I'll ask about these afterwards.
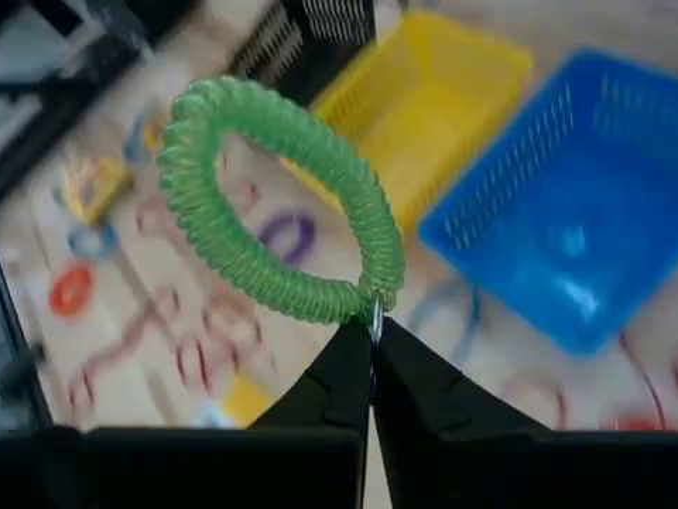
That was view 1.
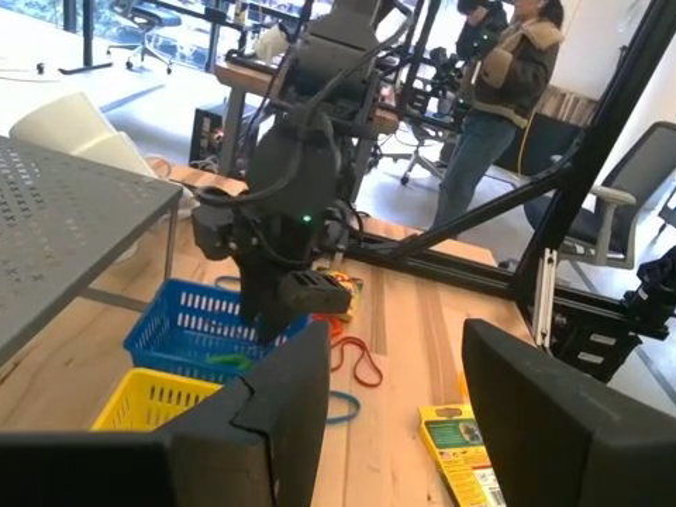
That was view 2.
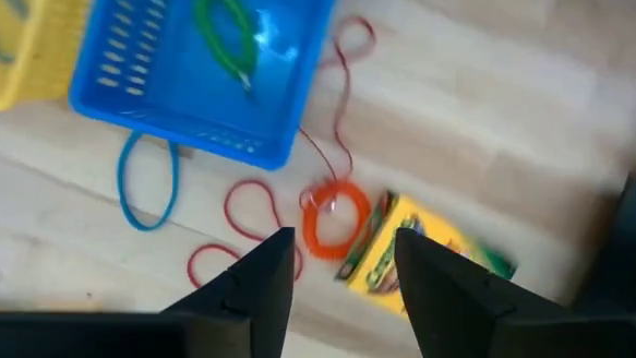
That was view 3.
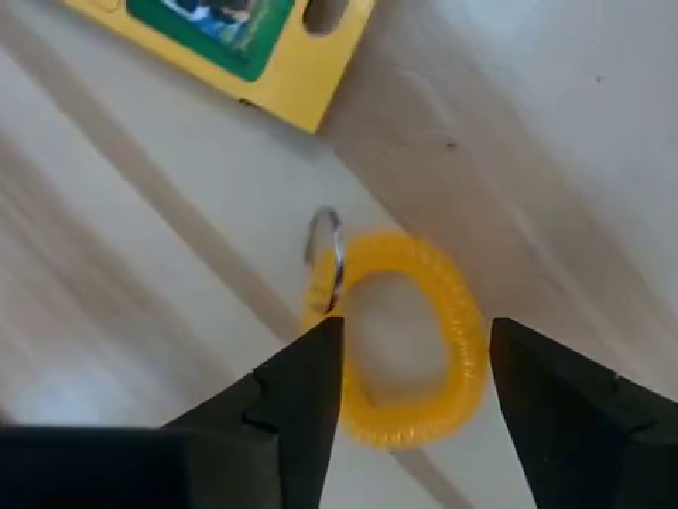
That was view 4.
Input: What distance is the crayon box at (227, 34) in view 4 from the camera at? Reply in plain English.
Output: Somewhere near 9.8 cm.
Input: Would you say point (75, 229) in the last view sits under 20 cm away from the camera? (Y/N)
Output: Y.
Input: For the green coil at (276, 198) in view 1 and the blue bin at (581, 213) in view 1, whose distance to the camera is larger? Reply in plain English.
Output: That's the green coil.
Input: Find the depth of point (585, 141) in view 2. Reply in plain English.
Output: About 62.3 cm.
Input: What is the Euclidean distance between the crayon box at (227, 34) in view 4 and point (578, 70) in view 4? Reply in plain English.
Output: That's roughly 7.7 cm.
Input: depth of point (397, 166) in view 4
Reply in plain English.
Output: Its depth is about 10.9 cm.
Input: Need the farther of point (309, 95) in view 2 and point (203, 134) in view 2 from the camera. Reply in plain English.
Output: Point (203, 134) in view 2 is the farther one.
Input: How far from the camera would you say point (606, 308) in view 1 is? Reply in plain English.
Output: I'd estimate 26.9 cm.
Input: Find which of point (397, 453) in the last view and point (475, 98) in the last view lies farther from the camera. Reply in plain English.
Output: It's point (397, 453) in the last view.
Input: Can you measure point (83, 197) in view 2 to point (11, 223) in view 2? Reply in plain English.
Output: Straight line: 6.1 cm.
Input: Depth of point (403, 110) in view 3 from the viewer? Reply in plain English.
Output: Close to 24.2 cm.
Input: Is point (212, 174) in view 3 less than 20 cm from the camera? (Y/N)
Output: N.
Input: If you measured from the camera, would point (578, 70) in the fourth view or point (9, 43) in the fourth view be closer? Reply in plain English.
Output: Pretty sure it's point (578, 70) in the fourth view.
